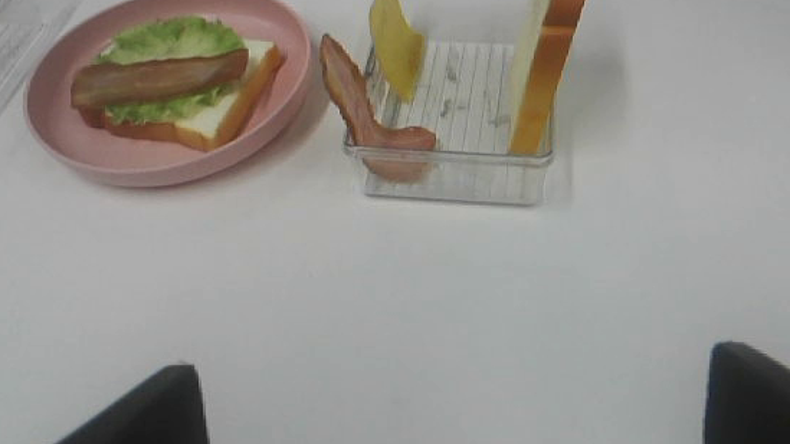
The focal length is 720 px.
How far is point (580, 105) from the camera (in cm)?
53.3
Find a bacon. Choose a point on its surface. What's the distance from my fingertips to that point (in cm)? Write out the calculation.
Where the fingertips would meet: at (446, 403), depth ≈ 12.0 cm
Bacon: at (101, 85), depth ≈ 52.0 cm
Ahead = object depth - fingertip depth = 52.0 - 12.0 = 40.0 cm
Right of the fingertips ≈ -24.6 cm
Down from the fingertips ≈ -12.5 cm
Total distance = √(ahead² + right² + down²) = √(40.0² + (-24.6)² + (-12.5)²) = 48.6 cm
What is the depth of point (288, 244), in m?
0.460
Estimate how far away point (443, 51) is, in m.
0.581
